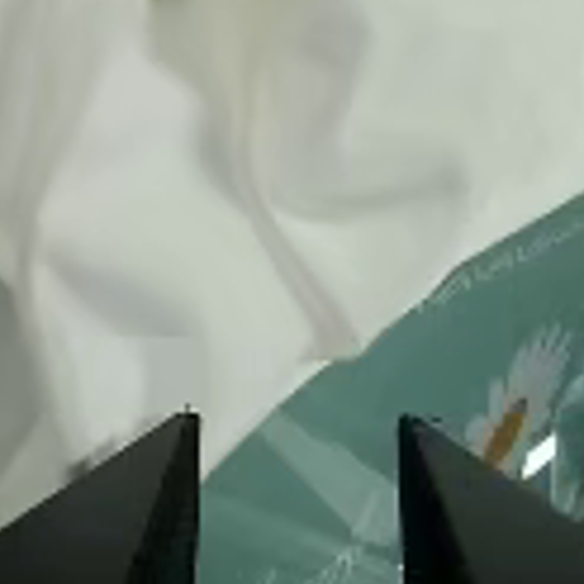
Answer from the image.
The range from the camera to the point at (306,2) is 258mm.
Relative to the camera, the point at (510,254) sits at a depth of 444mm.
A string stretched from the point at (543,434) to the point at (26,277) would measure 436mm.
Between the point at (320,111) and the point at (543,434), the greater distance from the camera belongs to the point at (543,434).
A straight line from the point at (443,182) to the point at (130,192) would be 128mm long.
